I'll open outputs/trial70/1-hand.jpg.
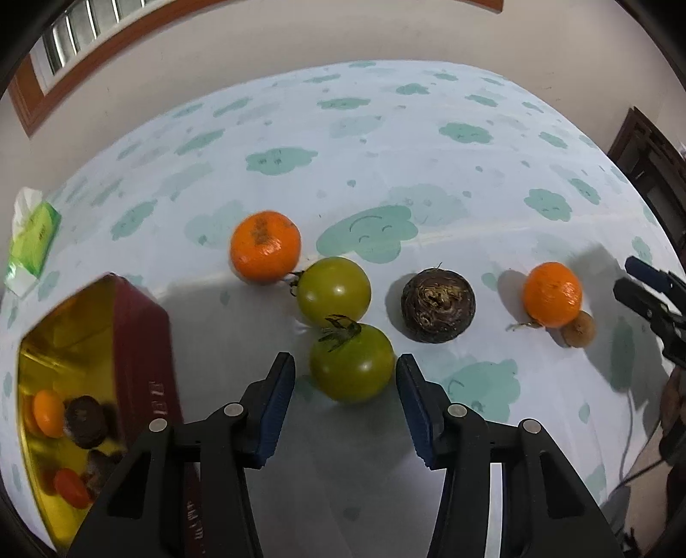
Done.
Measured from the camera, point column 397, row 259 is 15.7 cm away.
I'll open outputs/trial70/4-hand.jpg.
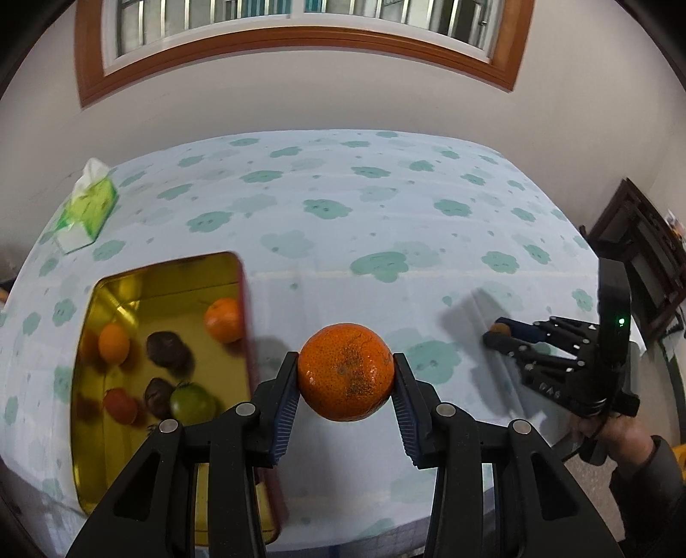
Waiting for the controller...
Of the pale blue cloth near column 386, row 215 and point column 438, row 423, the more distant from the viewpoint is the pale blue cloth near column 386, row 215.
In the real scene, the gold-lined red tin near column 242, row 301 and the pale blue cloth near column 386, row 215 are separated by 23.7 cm, point to point.
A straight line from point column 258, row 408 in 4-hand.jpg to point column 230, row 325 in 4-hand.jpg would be 14.0 cm long.
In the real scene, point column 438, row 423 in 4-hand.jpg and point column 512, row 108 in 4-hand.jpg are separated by 113.1 cm, point to point.
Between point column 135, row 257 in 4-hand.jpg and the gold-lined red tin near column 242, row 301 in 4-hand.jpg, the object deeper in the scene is point column 135, row 257 in 4-hand.jpg.
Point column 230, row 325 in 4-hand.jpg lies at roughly 19.8 cm from the camera.
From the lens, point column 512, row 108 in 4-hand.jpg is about 67.0 cm away.
